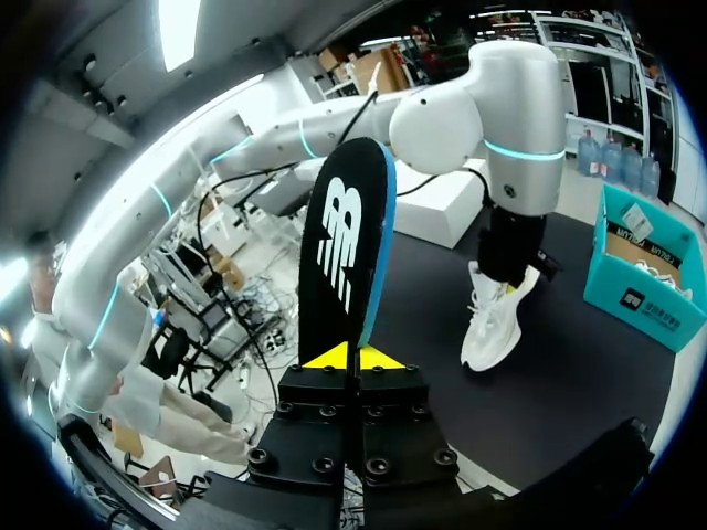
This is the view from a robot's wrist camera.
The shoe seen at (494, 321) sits 35 centimetres from the camera.
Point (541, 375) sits 30 centimetres from the camera.
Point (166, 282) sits 151 centimetres from the camera.
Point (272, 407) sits 131 centimetres from the camera.
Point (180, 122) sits 292 centimetres from the camera.
